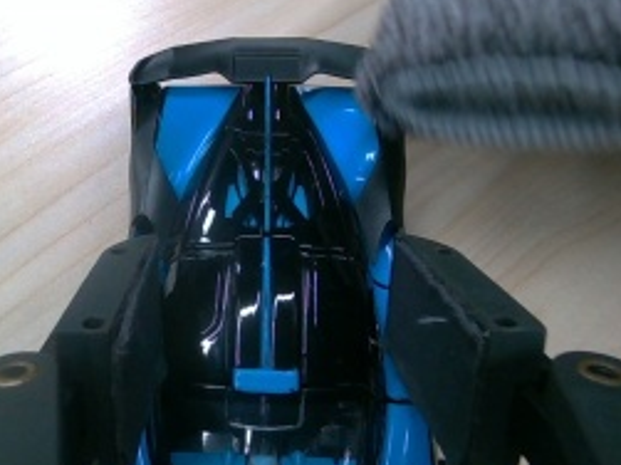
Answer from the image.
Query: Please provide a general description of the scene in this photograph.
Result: A glossy blue and black toy car is seen from above, positioned between the two dark jaws of a gripper. It rests on a pale surface with a wood-grain pattern. A grey, ribbed fabric item is partly visible in the upper right corner.
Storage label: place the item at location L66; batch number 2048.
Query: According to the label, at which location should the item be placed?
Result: Location L66
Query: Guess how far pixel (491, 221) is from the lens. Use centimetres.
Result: 16 cm
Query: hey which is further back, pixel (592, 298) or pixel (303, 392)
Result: pixel (592, 298)
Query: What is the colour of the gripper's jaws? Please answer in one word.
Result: Black
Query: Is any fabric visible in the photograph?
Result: Yes, fabric is visible in the photograph.
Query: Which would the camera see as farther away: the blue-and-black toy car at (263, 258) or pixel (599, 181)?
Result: pixel (599, 181)
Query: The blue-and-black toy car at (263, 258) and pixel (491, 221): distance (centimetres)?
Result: 9 cm
